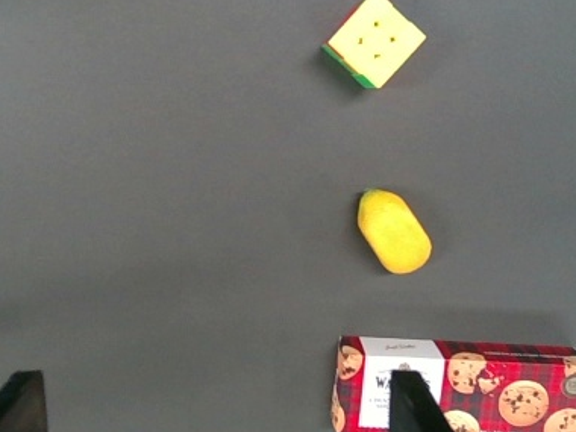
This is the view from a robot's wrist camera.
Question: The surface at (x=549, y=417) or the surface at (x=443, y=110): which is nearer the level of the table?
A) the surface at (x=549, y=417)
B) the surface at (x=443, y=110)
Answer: B

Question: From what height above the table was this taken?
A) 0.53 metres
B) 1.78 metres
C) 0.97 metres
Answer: A

